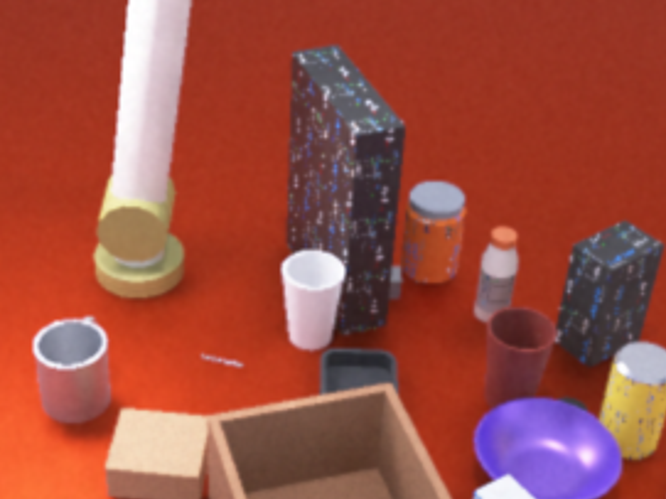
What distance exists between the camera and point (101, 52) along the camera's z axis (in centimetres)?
211.9

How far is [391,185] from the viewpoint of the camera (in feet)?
4.734

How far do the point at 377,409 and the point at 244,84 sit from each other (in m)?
0.876

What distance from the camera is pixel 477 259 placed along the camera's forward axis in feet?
5.568

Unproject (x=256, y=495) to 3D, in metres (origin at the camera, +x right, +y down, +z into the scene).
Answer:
(-0.082, 0.266, 1.335)

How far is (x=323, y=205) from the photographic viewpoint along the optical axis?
1.530m

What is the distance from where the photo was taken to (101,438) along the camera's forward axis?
54.81 inches

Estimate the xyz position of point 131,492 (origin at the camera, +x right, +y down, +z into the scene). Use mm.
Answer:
(-217, 262, 1317)

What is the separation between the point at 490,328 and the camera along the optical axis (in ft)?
4.683

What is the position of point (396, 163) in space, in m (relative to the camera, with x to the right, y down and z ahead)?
(0.073, -0.098, 1.426)

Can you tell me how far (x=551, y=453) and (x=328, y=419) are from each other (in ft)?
0.900

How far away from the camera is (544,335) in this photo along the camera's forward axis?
1.439 m

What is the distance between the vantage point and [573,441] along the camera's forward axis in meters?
1.411

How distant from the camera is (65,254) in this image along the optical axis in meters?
1.662
